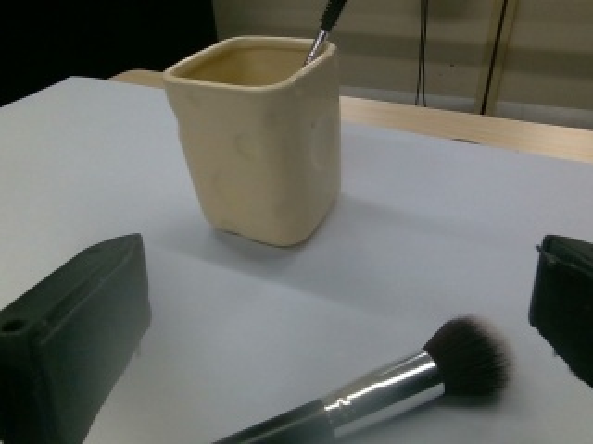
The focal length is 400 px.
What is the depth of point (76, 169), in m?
0.36
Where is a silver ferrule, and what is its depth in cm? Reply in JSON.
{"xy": [403, 383], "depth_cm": 16.8}
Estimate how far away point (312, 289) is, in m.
0.23
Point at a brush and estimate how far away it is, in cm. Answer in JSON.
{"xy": [460, 365], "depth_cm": 17.0}
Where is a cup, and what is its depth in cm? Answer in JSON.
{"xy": [252, 100], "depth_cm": 19.2}
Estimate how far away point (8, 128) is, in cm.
44.9
